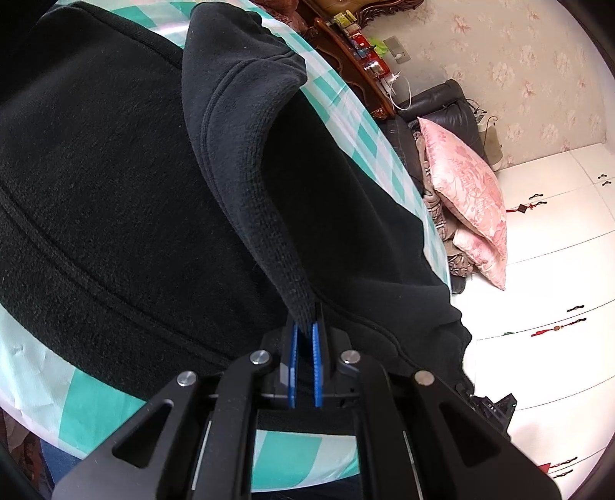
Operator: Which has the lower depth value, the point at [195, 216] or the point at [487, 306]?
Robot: The point at [195, 216].
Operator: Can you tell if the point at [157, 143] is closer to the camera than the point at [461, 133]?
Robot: Yep.
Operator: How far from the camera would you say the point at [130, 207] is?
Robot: 7.6 centimeters.
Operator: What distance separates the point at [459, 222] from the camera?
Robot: 88.4 centimeters.
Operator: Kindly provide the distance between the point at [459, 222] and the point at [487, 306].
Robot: 56.6 centimeters.
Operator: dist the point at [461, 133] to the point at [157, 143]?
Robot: 133.7 centimeters.
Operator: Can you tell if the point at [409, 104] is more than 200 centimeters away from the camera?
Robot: Nope.
